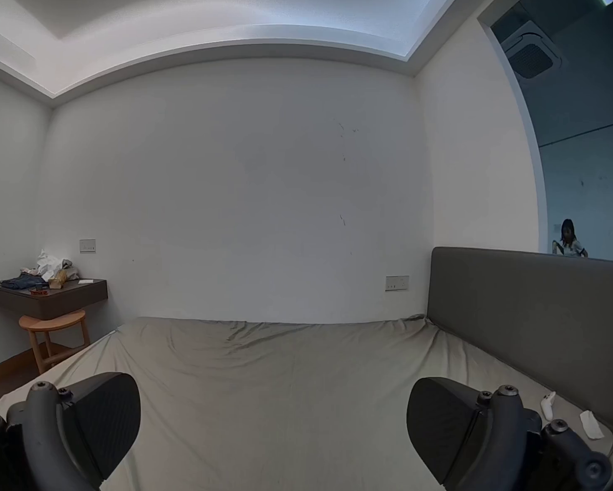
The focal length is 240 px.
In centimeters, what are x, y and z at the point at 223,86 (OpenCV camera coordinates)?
(-53.8, -111.6, 134.6)

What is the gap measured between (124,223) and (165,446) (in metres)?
1.42

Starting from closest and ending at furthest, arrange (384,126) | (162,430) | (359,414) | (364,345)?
(162,430), (359,414), (364,345), (384,126)

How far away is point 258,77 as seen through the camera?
1376 mm

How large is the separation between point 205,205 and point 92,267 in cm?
100.7

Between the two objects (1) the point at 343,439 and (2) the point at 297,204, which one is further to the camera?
(2) the point at 297,204

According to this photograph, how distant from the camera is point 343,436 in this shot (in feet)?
1.65

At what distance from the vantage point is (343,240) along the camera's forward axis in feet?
4.76

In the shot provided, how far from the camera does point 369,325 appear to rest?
1395 mm

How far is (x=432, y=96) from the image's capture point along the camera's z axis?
1.37 m

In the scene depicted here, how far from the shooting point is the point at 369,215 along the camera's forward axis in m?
1.47

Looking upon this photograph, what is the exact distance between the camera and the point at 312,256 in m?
1.43

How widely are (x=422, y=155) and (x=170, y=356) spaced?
194.2 centimetres

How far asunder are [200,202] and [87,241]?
963 millimetres

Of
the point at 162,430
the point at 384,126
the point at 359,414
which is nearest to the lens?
the point at 162,430

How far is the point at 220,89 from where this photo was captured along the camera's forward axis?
1344mm

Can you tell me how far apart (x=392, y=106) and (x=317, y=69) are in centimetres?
59.1

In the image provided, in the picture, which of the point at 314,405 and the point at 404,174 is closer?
the point at 314,405

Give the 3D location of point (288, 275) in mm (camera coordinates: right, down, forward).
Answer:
(-104, 181, 1412)

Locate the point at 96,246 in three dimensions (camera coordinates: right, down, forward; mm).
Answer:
(-1471, -18, 1233)

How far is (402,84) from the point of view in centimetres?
149.6

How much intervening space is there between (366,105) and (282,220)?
1.02 meters
